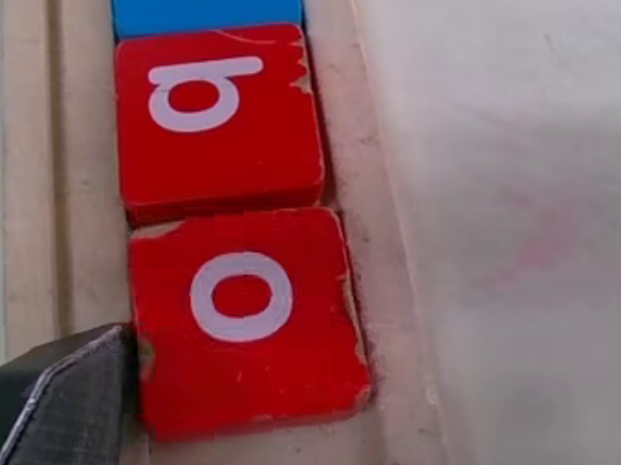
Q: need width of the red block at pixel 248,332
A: 1.2 inches.
